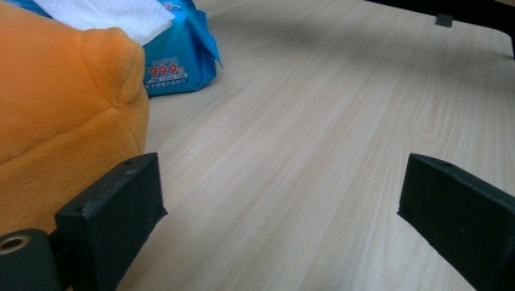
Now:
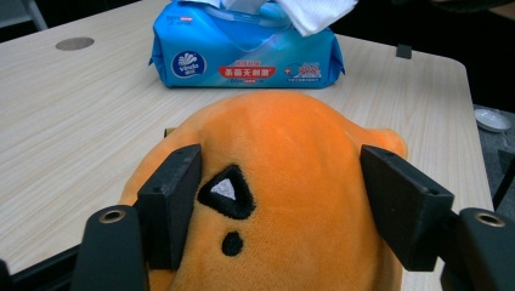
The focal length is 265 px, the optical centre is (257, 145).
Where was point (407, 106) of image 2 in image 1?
[444, 67]
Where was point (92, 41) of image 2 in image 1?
out of view
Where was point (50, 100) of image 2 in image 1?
hidden
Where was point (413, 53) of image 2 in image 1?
[454, 23]
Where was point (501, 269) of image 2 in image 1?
on the gripper
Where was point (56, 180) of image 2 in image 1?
hidden
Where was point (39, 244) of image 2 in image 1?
hidden
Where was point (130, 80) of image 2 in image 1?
hidden
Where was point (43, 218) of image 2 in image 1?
hidden
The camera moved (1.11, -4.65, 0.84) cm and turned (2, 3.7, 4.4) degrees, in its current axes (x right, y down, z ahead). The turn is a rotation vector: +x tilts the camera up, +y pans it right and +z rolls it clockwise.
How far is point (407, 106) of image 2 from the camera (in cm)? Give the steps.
Same point in image 1: (444, 67)
Lens distortion: small
Without the rotation = (444, 67) rotated by (-2, -3.7, -4.4) degrees = (412, 67)
Parallax in y = 67 - 106 = -39 px
Pixels from centre = 67 - 145 = -78 px
Depth = (focal length * move down - pixels from centre * move ahead) / parallax = (265 * (-4.65) - (-78) * 0.84) / (-39) = (-1232.25 - (-65.52)) / (-39) = -1166.73 / (-39) = 29.9 cm
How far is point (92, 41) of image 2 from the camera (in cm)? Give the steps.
Same point in image 1: out of view, so can't triangulate
Depth by eye ≈ 38.6 cm
